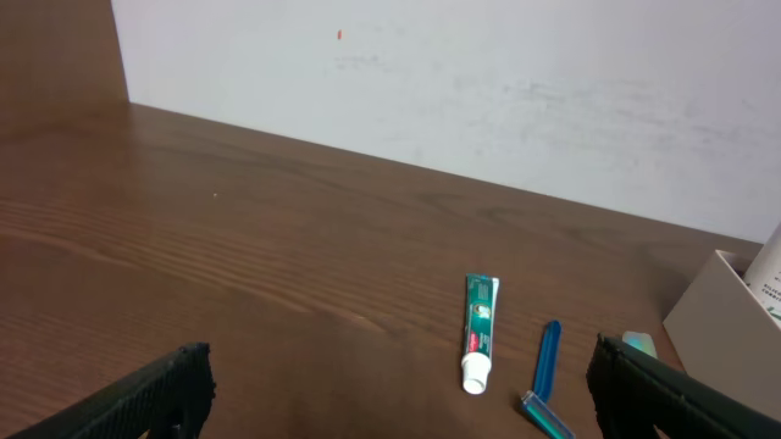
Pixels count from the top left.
whats the distance to the teal toothpaste at [481, 284] from the gripper fingers
Answer in centimeters.
approx. 29.0 centimetres

